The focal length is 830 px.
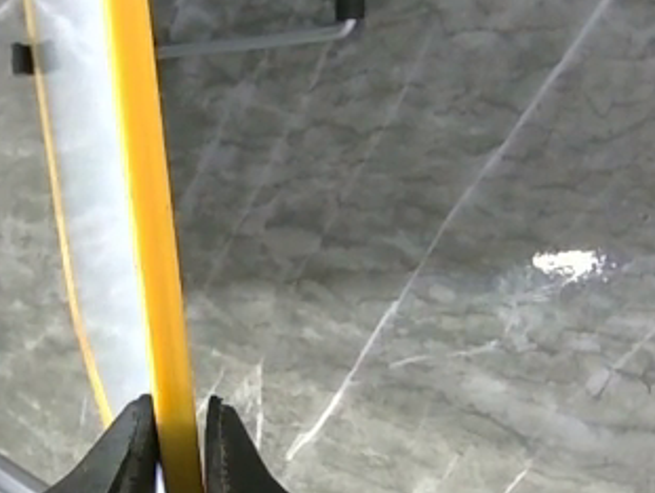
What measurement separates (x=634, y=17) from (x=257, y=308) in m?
0.183

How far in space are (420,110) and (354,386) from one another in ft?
0.380

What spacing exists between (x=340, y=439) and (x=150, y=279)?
24.5 centimetres

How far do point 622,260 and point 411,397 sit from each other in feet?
0.319

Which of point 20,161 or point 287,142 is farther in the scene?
point 20,161

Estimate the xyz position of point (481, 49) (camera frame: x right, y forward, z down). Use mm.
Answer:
(49, 287, -64)

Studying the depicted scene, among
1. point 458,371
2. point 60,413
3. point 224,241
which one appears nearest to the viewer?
point 458,371

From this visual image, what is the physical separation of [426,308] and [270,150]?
89 mm

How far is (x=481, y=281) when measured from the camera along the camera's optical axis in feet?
1.003

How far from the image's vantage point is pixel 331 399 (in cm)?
35.3

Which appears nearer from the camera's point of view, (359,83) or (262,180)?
(359,83)

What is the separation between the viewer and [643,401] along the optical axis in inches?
11.24

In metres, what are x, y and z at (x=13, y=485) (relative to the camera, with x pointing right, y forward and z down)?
(-0.203, 0.506, 0.155)

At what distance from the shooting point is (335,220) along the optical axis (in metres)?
0.331

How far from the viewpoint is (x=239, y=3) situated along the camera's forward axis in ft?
1.089

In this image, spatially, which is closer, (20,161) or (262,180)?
(262,180)

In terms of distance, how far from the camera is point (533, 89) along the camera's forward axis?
0.281 meters

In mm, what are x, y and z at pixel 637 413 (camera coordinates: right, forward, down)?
(102, 287, 56)

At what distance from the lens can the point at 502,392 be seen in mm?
311

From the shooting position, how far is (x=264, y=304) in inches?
14.19

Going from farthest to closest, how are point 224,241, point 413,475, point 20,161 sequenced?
point 20,161, point 224,241, point 413,475

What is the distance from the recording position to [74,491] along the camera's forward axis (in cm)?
9.4

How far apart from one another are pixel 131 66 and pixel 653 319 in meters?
0.211
